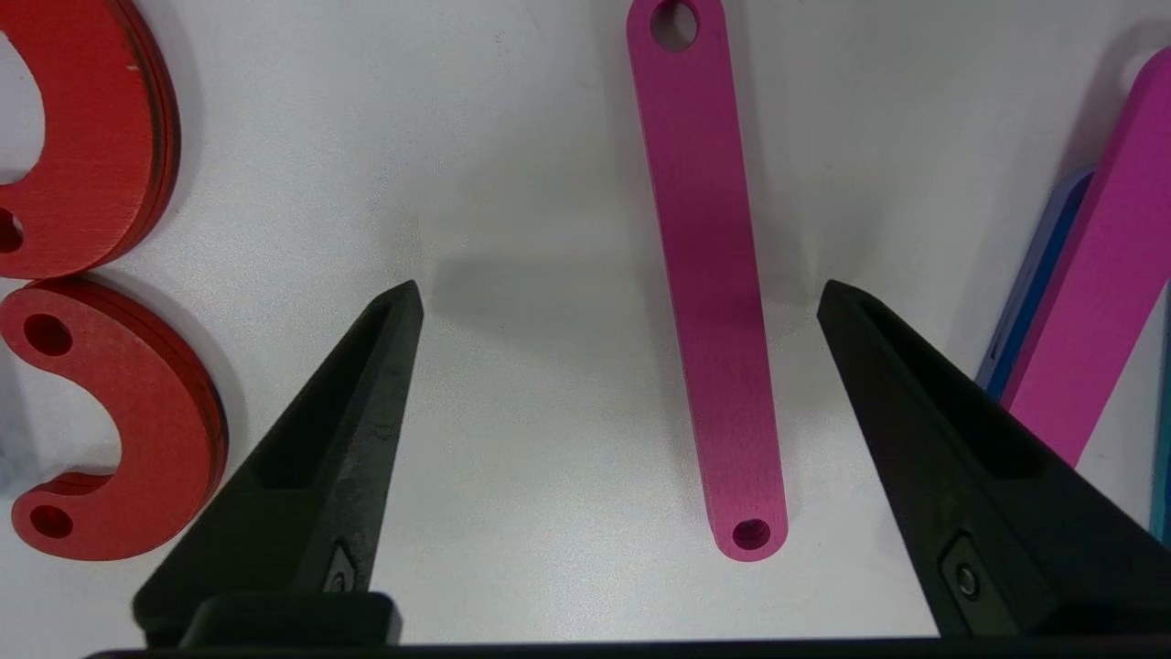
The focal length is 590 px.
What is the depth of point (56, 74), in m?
0.108
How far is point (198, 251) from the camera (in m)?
0.127
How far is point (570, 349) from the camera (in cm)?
13.3
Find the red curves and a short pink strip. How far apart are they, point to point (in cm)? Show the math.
Red curves: at (166, 430), depth ≈ 13.2 cm
Short pink strip: at (714, 302), depth ≈ 12.2 cm
Gap across the image ≈ 12.5 cm
Depth gap = 13.2 - 12.2 = 1.0 cm
Total distance = √(gap across the image² + depth gap²) = √(12.5² + 1.0²) = 12.5 cm
